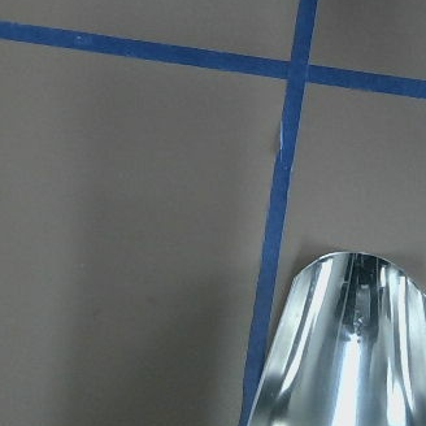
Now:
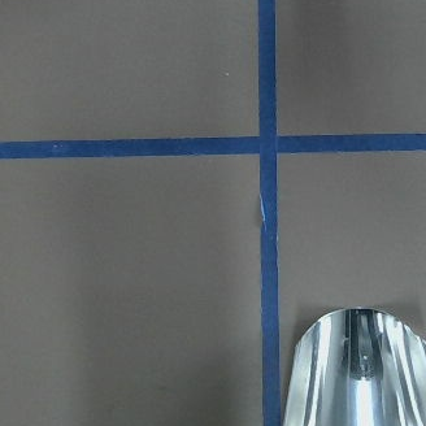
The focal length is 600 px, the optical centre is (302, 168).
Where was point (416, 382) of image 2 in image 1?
[409, 336]
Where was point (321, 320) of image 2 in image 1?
[322, 259]
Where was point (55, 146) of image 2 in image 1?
[78, 37]
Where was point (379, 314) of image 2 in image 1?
[383, 263]
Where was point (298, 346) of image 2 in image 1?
[295, 281]
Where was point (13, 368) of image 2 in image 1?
[4, 256]
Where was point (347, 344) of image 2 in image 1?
[345, 287]
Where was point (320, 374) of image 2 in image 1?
[313, 313]
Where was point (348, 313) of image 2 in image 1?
[352, 257]
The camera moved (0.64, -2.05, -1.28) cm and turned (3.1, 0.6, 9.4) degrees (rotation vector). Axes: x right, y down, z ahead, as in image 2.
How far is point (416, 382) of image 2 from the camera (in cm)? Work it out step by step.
In image 1: (409, 336)
Lens distortion: small
Without the rotation = (409, 336) rotated by (-3.1, -0.6, -9.4) degrees = (433, 351)
Shift in y = 351 - 382 = -31 px
Pixels from centre = 351 - 168 = 183 px
Depth = (focal length × move down - pixels from centre × move ahead) / shift = (600 × (-2.05) - 183 × (-1.28)) / (-31) = (-1230 - (-234.24)) / (-31) = -995.76 / (-31) = 32.1 cm
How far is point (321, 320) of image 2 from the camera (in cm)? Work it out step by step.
In image 1: (322, 259)
Lens distortion: small
Without the rotation = (322, 259) rotated by (-3.1, -0.6, -9.4) degrees = (333, 288)
Shift in y = 288 - 320 = -32 px
Pixels from centre = 288 - 168 = 120 px
Depth = (focal length × move down - pixels from centre × move ahead) / shift = (600 × (-2.05) - 120 × (-1.28)) / (-32) = (-1230 - (-153.6)) / (-32) = -1076.4 / (-32) = 33.6 cm
